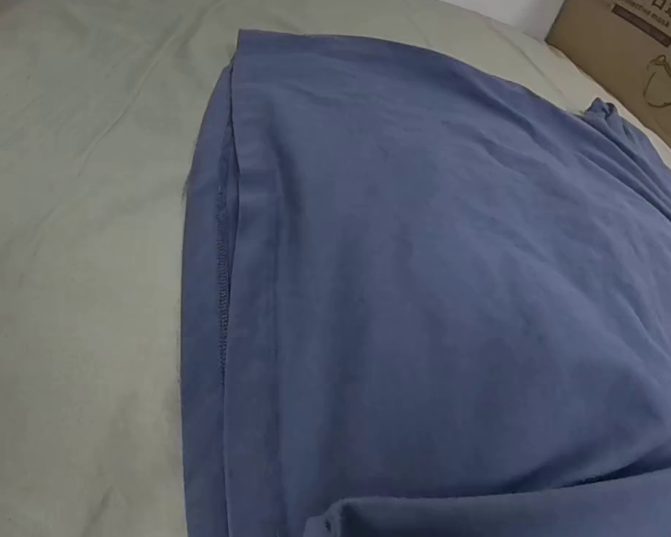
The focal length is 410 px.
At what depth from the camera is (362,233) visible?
0.217 metres

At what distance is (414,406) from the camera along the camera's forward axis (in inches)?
6.55

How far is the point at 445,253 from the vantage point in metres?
0.222

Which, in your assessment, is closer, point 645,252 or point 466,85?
point 645,252

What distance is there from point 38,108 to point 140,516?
11.80 inches

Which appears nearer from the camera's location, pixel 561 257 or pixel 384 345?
pixel 384 345

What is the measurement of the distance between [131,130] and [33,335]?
0.152m

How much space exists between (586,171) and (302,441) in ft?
1.261

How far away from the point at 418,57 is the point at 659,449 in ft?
1.290

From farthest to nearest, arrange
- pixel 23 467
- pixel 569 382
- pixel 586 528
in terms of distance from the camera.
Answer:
1. pixel 569 382
2. pixel 586 528
3. pixel 23 467

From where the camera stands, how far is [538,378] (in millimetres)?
186

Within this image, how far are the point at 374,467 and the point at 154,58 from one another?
36.7 centimetres

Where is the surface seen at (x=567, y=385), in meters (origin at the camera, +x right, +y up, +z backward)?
(0.122, -0.054, -0.189)

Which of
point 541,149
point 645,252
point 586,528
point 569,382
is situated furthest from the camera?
point 541,149

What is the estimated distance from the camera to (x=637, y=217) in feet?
1.148

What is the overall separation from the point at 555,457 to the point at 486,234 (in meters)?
0.134

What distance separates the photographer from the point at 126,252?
0.176m

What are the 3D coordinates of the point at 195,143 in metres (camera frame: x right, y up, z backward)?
(-0.082, 0.078, -0.239)

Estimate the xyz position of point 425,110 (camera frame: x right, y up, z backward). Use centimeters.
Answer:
(7.3, 13.5, -33.2)

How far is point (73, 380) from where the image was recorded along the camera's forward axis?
13.2 cm

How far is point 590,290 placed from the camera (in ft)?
0.821

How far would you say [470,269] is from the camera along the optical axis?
21.9 cm

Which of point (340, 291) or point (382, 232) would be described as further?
point (382, 232)
